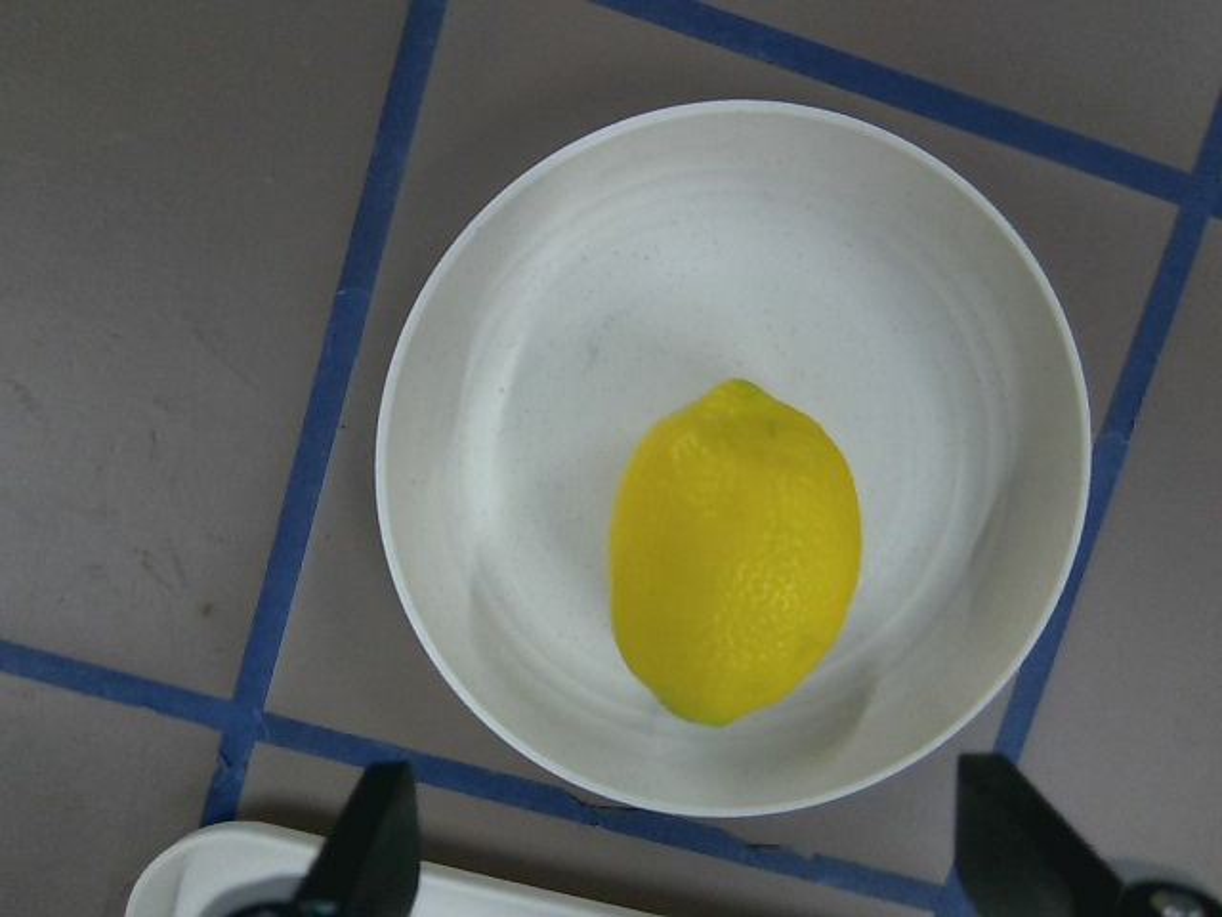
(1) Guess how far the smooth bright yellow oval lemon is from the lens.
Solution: About 207 millimeters from the camera.
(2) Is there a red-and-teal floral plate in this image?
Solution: No.
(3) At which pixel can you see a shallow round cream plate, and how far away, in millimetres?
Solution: (497, 323), 253 millimeters
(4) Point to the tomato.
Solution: I can't answer that: there isn't a tomato in the photo.
